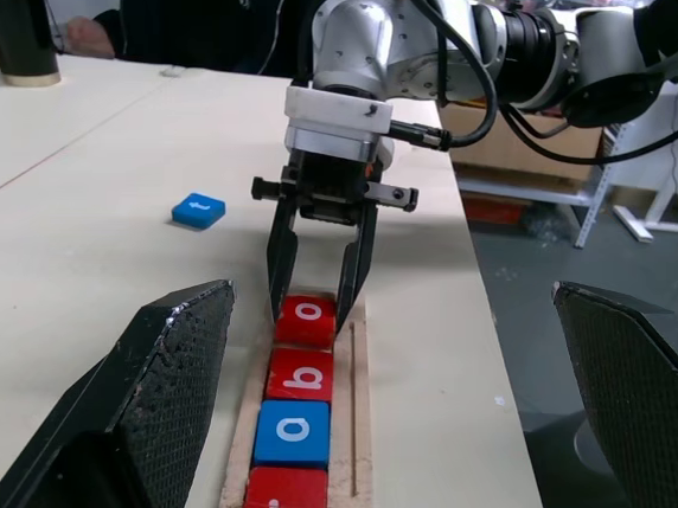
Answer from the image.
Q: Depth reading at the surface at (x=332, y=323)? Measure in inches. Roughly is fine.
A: 10
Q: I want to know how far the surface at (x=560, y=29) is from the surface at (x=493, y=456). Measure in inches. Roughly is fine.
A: 11
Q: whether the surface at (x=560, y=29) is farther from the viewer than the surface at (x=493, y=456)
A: Yep
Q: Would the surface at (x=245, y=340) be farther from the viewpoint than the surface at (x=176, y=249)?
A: Nope
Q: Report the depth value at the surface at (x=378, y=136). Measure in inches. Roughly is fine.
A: 10
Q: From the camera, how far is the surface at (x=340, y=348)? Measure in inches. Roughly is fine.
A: 10
